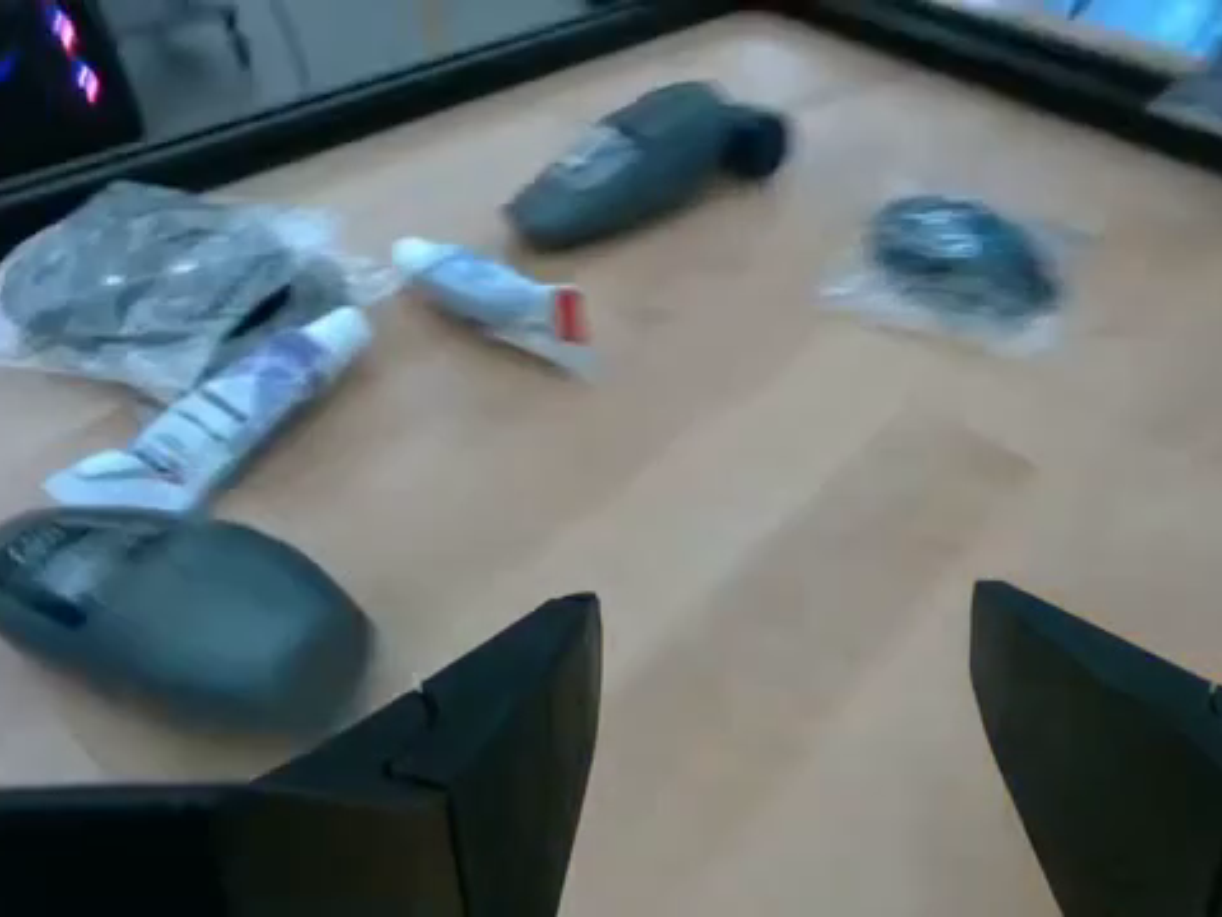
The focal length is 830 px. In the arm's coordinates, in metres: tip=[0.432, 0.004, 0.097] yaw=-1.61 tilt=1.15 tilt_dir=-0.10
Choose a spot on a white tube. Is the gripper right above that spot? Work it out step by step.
White tube: pixel (202, 436)
Spot straight below the gripper: (689, 887)
Offset right in the image ≈ -0.150 m
Offset up in the image ≈ 0.114 m
Image right, in the arm's axes = (cos(yaw), sin(yaw)) = (cos(-1.61), sin(-1.61)) = (-0.039, -0.999)
Image up, in the arm's axes = (-sin(yaw), cos(yaw)) = (0.999, -0.039)
Move = offset right × image right + offset up × image up = -0.150 × (-0.039, -0.999) + 0.114 × (0.999, -0.039) = (0.120, 0.145) m
Goal = tip + move = (0.432, 0.004) + (0.120, 0.145) = (0.552, 0.149) m
Length of the move = √(0.120² + 0.145²) = 0.188 m
Lined up (within 0.02 m)? 0.188 ≥ 0.02, so no
